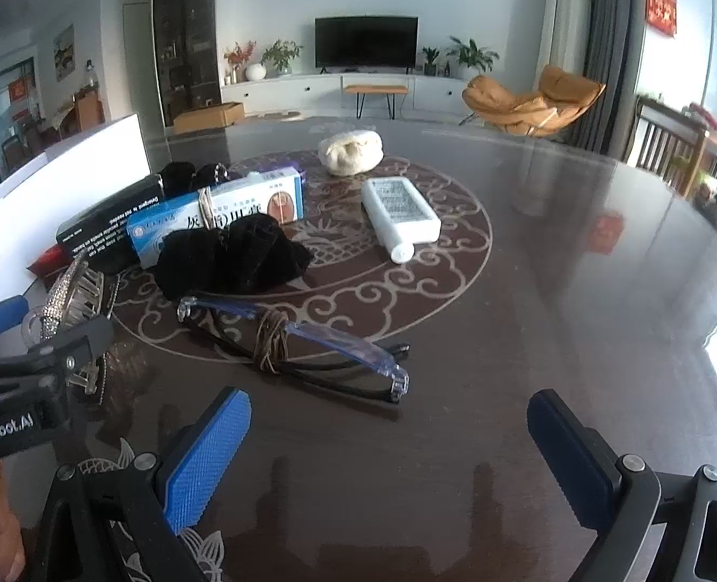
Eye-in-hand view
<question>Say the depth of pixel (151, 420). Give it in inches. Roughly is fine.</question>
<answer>5</answer>
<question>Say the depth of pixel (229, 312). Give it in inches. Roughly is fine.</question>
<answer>7</answer>
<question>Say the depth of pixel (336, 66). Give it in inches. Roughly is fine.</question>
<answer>90</answer>
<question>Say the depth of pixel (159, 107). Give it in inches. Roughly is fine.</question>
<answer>101</answer>
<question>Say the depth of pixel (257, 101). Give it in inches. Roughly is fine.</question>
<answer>96</answer>
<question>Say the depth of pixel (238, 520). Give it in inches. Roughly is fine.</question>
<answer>4</answer>
